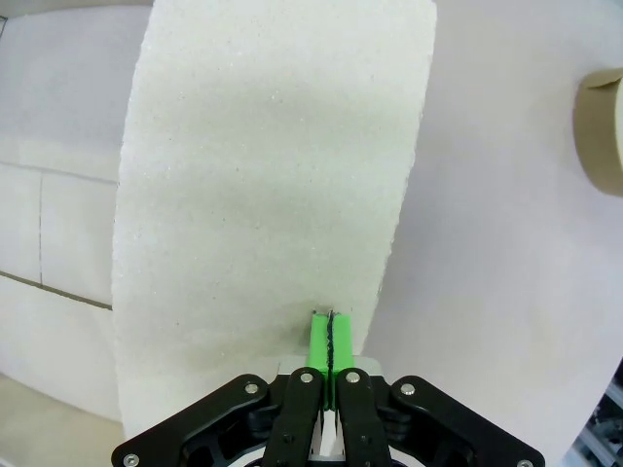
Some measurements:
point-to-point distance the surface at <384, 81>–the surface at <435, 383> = 0.240 m
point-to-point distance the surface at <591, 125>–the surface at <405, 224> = 0.174 m
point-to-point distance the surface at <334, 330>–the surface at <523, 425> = 0.311 m
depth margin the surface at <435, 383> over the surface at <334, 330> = 0.137 m
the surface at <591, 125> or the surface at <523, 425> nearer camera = the surface at <591, 125>
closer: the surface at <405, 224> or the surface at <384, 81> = the surface at <384, 81>
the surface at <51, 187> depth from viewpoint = 0.209 m
